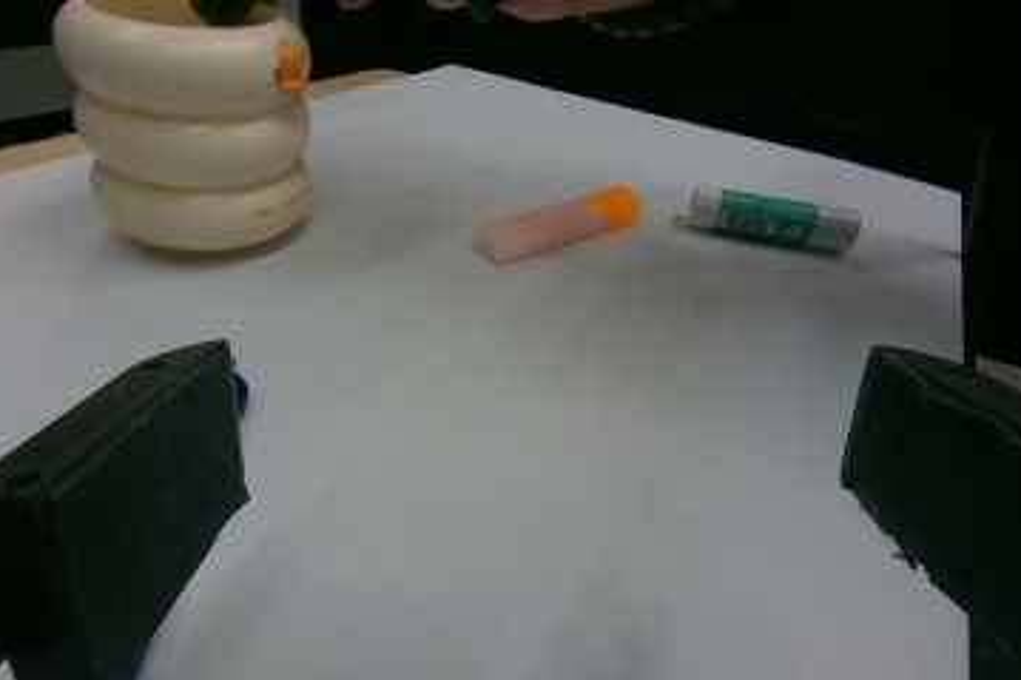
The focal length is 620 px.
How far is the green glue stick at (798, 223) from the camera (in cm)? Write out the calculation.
Actual size ≈ 9.9 cm
Opposite edges: (689, 206), (858, 233)
Size in pixels = √((858 - 689)² + (233 - 206)²) = 171 px
Depth = focal length × actual size / size in pixels = 620 × 9.9 / 171 = 35.9 cm
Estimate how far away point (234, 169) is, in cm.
27.2
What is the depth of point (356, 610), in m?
0.165
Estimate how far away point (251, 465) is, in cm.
20.2
